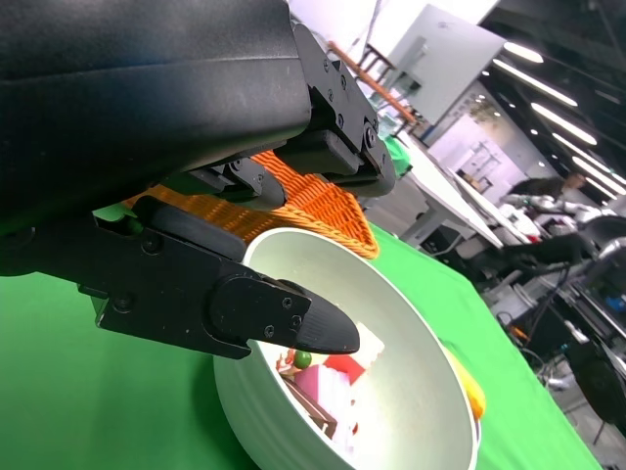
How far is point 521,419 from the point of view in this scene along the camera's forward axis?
22.28 inches

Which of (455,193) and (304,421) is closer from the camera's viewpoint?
(304,421)

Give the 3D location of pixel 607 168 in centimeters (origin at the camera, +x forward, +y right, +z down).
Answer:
(518.5, 394.4, -91.0)

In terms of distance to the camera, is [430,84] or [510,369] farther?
[430,84]

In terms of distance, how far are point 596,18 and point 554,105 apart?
1095 millimetres

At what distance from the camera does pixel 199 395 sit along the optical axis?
0.26 meters

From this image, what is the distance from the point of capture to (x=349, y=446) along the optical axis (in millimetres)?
253

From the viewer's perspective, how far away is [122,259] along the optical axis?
0.307 feet

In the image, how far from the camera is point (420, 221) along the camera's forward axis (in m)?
1.49

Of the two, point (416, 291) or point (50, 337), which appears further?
point (416, 291)

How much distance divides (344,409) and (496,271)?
208.5 cm

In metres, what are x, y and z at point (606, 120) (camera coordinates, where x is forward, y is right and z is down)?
(5.046, 3.826, -1.524)

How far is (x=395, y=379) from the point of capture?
321mm

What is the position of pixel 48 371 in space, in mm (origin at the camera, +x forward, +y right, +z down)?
(208, -149, 75)

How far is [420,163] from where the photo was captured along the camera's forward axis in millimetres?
1670

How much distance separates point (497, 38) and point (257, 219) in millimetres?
1291

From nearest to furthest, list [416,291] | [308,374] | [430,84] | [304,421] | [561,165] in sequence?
[304,421], [308,374], [416,291], [430,84], [561,165]

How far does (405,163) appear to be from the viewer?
1.13 metres

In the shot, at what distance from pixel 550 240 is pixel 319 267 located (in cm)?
194.8

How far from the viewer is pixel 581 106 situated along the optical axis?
5101mm

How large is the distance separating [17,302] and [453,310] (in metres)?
0.64

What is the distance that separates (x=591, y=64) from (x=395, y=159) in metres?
5.31

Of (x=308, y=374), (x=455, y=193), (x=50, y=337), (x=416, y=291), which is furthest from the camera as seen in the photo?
(x=455, y=193)
